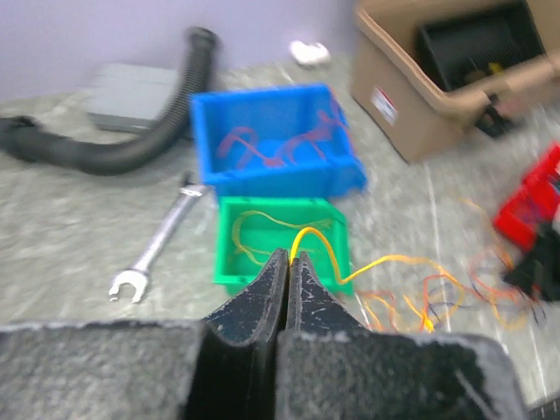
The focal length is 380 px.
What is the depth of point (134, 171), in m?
0.60
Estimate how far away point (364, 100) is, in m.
0.70
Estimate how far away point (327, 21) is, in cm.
72.7
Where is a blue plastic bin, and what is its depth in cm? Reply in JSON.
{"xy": [314, 168], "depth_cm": 50.5}
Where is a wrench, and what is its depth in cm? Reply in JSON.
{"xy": [134, 276], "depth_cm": 50.9}
